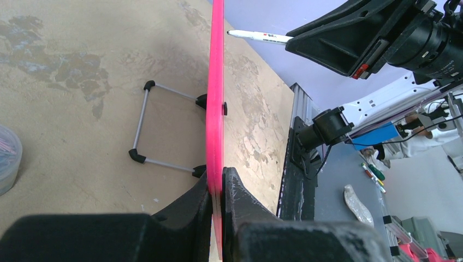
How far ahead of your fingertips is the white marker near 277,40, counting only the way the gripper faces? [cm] Measured along the approach axis, the fingertips are short of the white marker near 277,40 by 17.3 cm.
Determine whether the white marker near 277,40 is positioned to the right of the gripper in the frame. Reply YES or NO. YES
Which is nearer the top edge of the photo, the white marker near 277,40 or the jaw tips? The white marker near 277,40 is closer to the top edge than the jaw tips.
